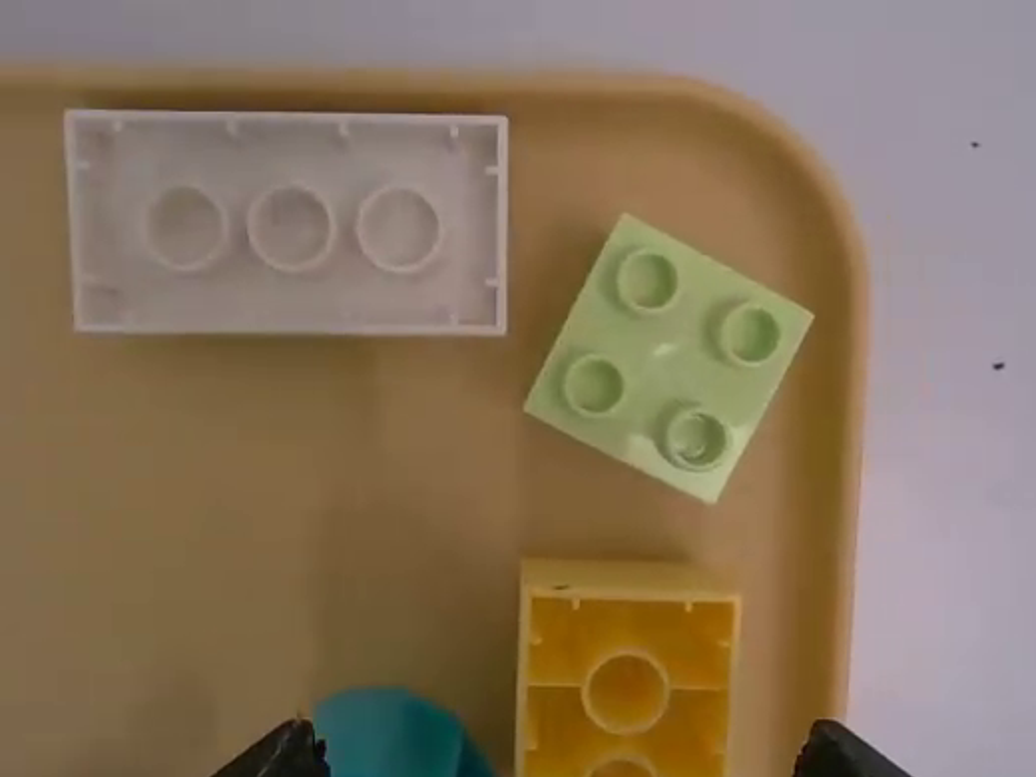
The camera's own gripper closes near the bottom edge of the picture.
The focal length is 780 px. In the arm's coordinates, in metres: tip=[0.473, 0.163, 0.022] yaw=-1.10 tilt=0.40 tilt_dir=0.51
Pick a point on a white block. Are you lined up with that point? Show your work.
White block: at (277, 224)
Where the gripper would land: (559, 708)
Error right in the image ≈ -0.042 m
Error up in the image ≈ 0.073 m
Image right, in the arm's axes = (cos(yaw), sin(yaw)) = (cos(-1.10), sin(-1.10)) = (0.454, -0.891)
Image up, in the arm's axes = (-sin(yaw), cos(yaw)) = (0.891, 0.454)
Move = error right * image right + error up * image up = -0.042 * (0.454, -0.891) + 0.073 * (0.891, 0.454) = (0.046, 0.071) m
Target = tip + move = (0.473, 0.163) + (0.046, 0.071) = (0.519, 0.234) m
Length of the move = sqrt(0.046^2 + 0.071^2) = 0.085 m
Lined up (within 0.02 m)? 0.085 >= 0.02, so no
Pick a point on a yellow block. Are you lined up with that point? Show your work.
Yellow block: at (626, 642)
Where the gripper would land: (559, 708)
Error right in the image ≈ 0.011 m
Error up in the image ≈ 0.010 m
Image right, in the arm's axes = (cos(yaw), sin(yaw)) = (cos(-1.10), sin(-1.10)) = (0.454, -0.891)
Image up, in the arm's axes = (-sin(yaw), cos(yaw)) = (0.891, 0.454)
Move = error right * image right + error up * image up = 0.011 * (0.454, -0.891) + 0.010 * (0.891, 0.454) = (0.014, -0.005) m
Target = tip + move = (0.473, 0.163) + (0.014, -0.005) = (0.487, 0.158) m
Length of the move = sqrt(0.014^2 + (-0.005)^2) = 0.015 m
Lined up (within 0.02 m)? 0.015 < 0.02, so yes
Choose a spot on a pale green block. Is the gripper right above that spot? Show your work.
Pale green block: at (670, 357)
Where the gripper would land: (559, 708)
Error right in the image ≈ 0.016 m
Error up in the image ≈ 0.052 m
Image right, in the arm's axes = (cos(yaw), sin(yaw)) = (cos(-1.10), sin(-1.10)) = (0.454, -0.891)
Image up, in the arm's axes = (-sin(yaw), cos(yaw)) = (0.891, 0.454)
Move = error right * image right + error up * image up = 0.016 * (0.454, -0.891) + 0.052 * (0.891, 0.454) = (0.054, 0.009) m
Target = tip + move = (0.473, 0.163) + (0.054, 0.009) = (0.527, 0.172) m
Length of the move = sqrt(0.054^2 + 0.009^2) = 0.055 m
Lined up (within 0.02 m)? 0.055 >= 0.02, so no
